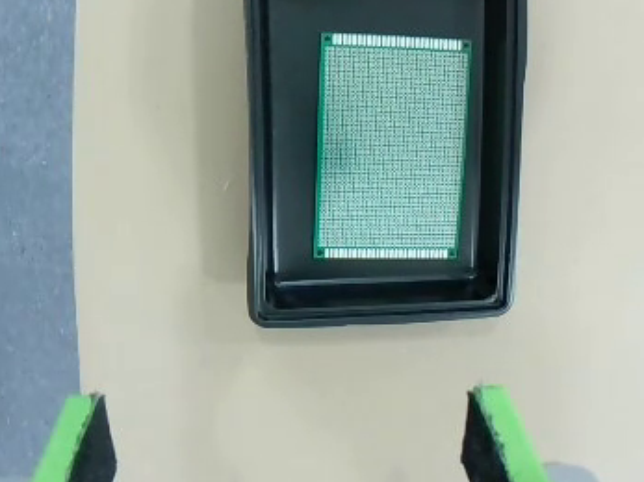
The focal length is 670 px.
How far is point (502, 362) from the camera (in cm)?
38.1
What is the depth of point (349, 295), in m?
0.351
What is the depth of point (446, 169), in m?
0.351
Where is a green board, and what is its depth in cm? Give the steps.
Pixel: (392, 115)
Opposite edges: (388, 259), (396, 36)
Apparent size = sqrt((396 - 388)^2 + (259 - 36)^2) = 223 px
True size ≈ 11.9 cm
Depth = focal length * true size / apparent size = 670 * 11.9 / 223 = 35.8 cm
